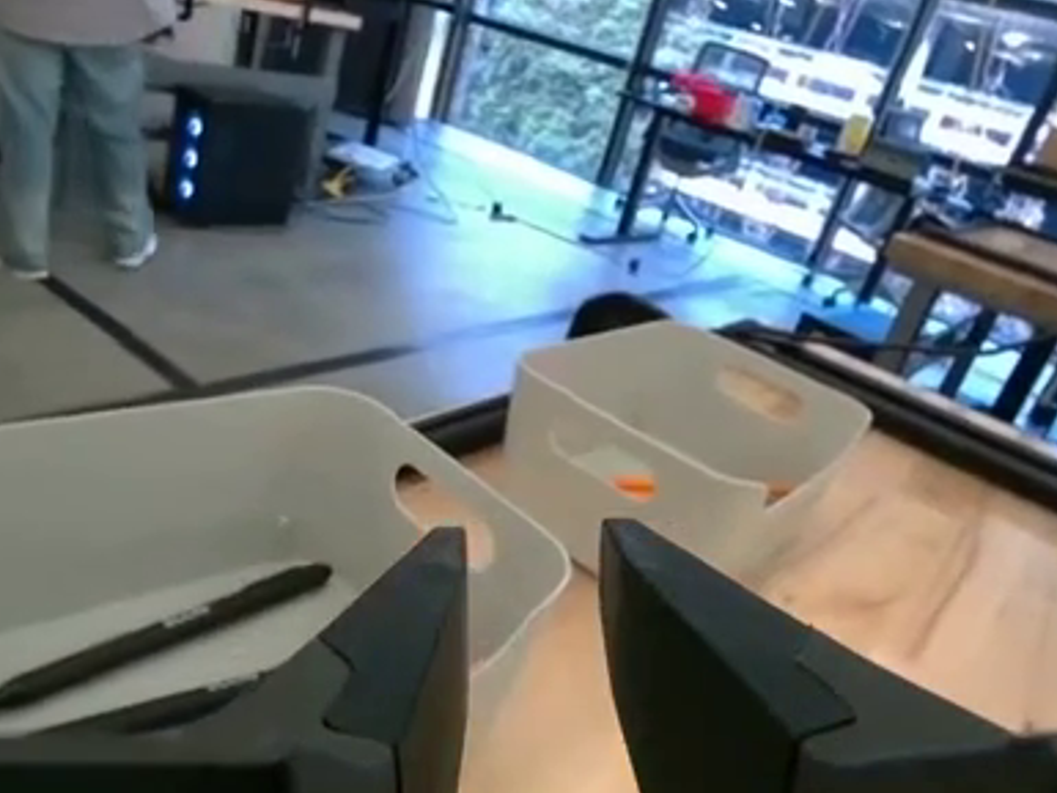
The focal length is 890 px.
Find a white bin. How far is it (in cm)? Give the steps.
Location: (15, 536)
Edge pixels: (180, 405), (187, 687)
Apparent size = sqrt((187 - 180)^2 + (687 - 405)^2) = 282 px
Actual size ≈ 10.1 cm
Distance = focal length * actual size / apparent size = 890 * 10.1 / 282 = 31.9 cm
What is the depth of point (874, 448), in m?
0.699
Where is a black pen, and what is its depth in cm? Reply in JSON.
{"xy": [295, 580], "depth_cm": 35.9}
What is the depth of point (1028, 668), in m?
0.455
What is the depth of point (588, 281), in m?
4.031
